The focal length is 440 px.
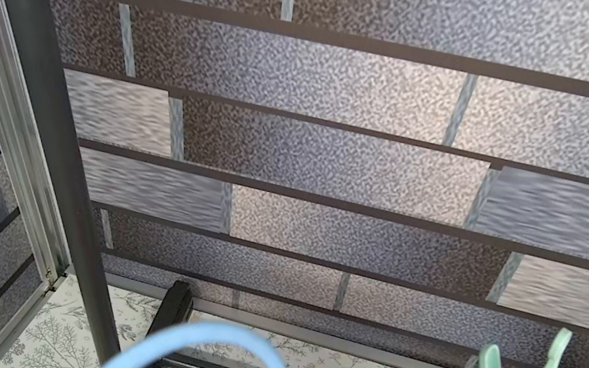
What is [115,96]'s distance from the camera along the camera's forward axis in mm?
526

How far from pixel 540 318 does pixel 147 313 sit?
0.527 m

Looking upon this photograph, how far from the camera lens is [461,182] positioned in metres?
0.500

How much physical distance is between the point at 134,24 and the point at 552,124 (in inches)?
16.99

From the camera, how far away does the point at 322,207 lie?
0.549 m

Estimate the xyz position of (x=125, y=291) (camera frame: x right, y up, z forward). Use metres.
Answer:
(-0.254, -0.152, 0.636)

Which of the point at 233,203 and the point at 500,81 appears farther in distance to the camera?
the point at 233,203

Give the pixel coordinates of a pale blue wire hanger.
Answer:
[151,343]

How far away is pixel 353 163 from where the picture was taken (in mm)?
511

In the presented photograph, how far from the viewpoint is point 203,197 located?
1.887 feet

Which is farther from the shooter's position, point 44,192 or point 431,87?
point 44,192

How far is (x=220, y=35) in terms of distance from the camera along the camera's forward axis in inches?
18.41

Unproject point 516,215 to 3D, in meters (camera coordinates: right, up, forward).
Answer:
(0.246, -0.036, 0.507)

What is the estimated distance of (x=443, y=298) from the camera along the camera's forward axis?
58.3 cm

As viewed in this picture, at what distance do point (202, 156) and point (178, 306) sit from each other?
0.649 feet

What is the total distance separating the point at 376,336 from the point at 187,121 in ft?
1.276

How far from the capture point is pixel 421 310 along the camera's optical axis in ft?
1.967

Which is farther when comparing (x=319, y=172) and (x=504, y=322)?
(x=504, y=322)
